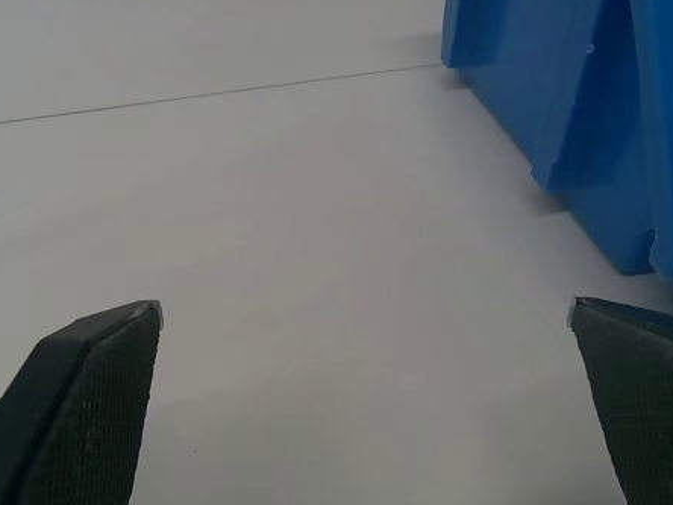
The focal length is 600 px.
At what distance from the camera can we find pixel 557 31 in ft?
0.58

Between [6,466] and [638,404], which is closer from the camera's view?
[6,466]

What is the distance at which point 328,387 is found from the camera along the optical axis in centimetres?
13.7

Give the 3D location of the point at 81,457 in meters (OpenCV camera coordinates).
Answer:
(-0.030, 0.024, 0.069)

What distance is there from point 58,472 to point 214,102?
0.672 feet

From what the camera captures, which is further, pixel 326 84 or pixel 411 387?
pixel 326 84

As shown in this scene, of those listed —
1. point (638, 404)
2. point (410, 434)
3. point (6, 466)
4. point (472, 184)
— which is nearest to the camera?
point (6, 466)

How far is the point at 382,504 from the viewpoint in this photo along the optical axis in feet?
0.38

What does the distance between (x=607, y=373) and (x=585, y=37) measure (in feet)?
0.33

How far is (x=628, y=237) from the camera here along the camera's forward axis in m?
0.16

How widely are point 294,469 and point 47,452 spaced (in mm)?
68

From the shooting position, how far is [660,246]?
5.40 inches

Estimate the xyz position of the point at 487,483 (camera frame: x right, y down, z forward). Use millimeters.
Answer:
(30, 46, 119)

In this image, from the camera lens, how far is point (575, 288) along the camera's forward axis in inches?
6.56

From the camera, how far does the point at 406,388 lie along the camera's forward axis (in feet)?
0.45

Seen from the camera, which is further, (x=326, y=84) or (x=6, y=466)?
(x=326, y=84)

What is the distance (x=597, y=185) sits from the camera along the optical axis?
17.2 cm

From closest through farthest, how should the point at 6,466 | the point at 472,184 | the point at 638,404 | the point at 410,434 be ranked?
1. the point at 6,466
2. the point at 638,404
3. the point at 410,434
4. the point at 472,184

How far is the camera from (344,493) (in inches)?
4.66

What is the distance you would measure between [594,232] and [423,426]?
0.286ft

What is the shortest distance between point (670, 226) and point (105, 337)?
0.12 meters

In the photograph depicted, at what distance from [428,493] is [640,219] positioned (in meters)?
0.09

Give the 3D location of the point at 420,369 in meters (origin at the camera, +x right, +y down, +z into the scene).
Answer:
(0.020, 0.028, 0.142)
